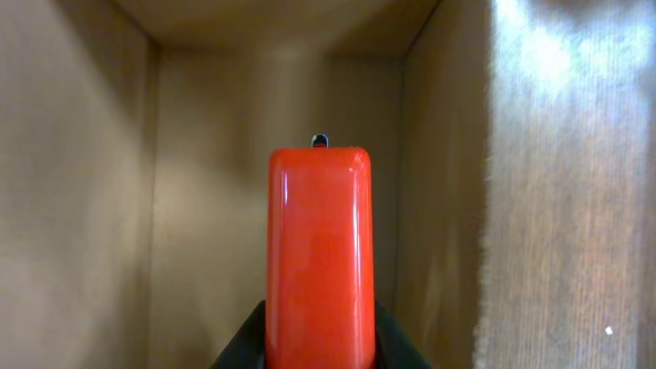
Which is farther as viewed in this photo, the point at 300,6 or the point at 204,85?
the point at 204,85

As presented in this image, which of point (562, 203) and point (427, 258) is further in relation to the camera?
point (562, 203)

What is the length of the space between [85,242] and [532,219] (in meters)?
0.213

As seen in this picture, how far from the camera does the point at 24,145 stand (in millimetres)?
105

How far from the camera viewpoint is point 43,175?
0.112 m

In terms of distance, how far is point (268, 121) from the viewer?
19.0 centimetres

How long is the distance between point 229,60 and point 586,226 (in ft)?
0.702

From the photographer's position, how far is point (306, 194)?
73mm

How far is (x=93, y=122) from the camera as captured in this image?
0.450 feet

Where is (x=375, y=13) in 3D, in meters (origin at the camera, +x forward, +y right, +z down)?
(0.145, 0.019, -0.069)

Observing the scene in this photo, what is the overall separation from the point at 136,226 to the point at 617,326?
26.2 centimetres

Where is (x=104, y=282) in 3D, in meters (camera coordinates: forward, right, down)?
(0.147, -0.093, 0.041)

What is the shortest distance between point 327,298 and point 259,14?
0.414 ft

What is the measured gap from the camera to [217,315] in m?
0.188

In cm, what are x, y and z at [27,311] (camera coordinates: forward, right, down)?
(10.7, -9.2, 3.9)

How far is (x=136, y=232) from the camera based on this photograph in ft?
0.569

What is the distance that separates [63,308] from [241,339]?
0.093m

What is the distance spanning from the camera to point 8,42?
0.098m

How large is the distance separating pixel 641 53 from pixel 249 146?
0.221 metres

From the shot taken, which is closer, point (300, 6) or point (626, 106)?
point (300, 6)

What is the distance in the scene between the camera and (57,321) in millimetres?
120
